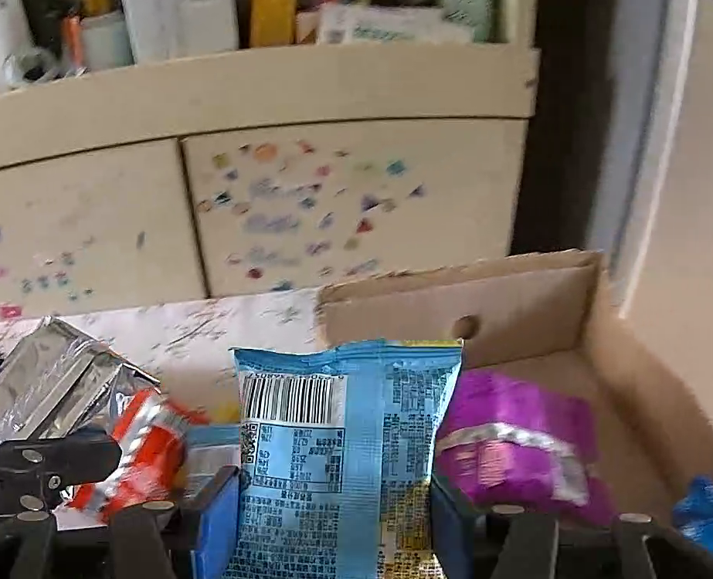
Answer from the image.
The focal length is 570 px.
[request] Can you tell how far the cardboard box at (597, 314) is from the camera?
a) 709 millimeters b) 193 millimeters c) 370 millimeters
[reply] c
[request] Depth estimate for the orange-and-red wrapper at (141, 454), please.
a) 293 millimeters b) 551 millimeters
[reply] a
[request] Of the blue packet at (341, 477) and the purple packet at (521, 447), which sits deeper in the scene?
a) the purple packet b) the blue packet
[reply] a
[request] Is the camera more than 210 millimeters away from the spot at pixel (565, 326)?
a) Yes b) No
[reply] a
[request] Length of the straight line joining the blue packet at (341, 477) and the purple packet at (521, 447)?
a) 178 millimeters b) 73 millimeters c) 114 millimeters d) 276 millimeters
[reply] a
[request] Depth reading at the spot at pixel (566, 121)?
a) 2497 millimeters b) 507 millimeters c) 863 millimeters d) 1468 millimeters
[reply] b
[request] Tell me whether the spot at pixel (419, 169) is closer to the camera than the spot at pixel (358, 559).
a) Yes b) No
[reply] b
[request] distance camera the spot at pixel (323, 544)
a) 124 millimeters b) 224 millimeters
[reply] a
